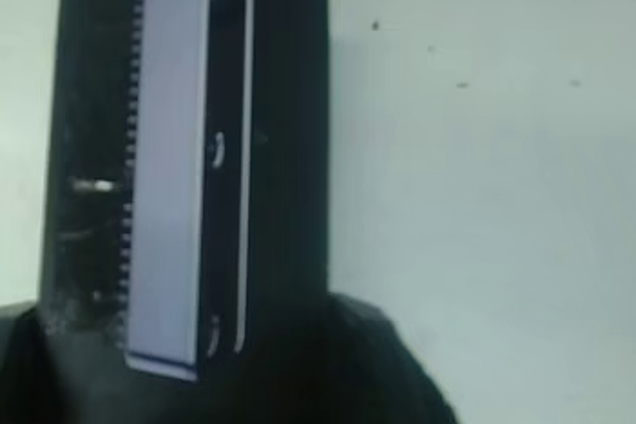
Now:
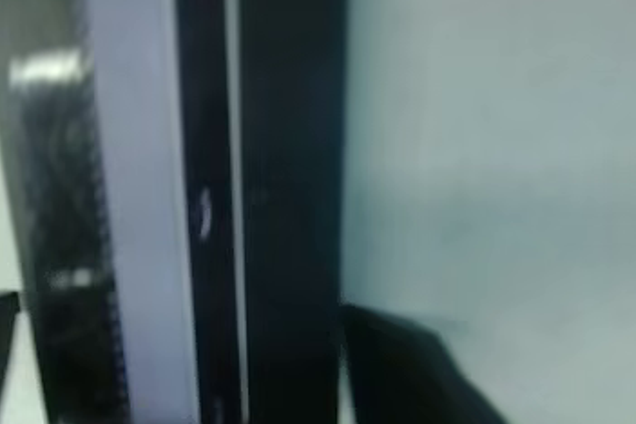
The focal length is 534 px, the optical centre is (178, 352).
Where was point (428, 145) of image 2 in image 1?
[340, 214]
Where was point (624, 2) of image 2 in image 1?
[460, 140]
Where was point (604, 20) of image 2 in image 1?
[447, 149]
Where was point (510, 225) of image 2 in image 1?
[391, 272]
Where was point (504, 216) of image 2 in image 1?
[387, 265]
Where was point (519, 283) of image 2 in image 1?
[397, 312]
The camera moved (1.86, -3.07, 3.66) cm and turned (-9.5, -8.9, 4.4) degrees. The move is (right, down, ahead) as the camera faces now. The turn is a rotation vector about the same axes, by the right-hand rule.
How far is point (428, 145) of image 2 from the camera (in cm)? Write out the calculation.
Same point in image 1: (340, 214)
Lens distortion: small
With the camera's turn undone = (340, 214) rotated by (9.5, 8.9, -4.4) degrees = (434, 84)
Parallax in y = 84 - 145 = -61 px
Pixels from centre = 84 - 352 = -268 px
Depth = (focal length * move down - pixels from centre * move ahead) / parallax = (534 * (-3.07) - (-268) * 3.66) / (-61) = (-1639.38 - (-980.88)) / (-61) = -658.5 / (-61) = 10.8 cm
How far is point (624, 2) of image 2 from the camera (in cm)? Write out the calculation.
Same point in image 1: (460, 140)
Lens distortion: too large to triangulate
Depth by eye: about 9.8 cm
